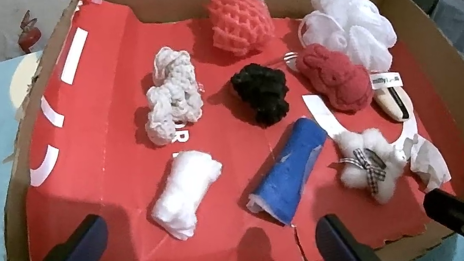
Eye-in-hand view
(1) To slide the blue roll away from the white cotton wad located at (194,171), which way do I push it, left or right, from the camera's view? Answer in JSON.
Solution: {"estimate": "right"}
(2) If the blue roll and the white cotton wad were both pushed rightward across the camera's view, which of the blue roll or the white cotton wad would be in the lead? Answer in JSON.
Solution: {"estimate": "the blue roll"}
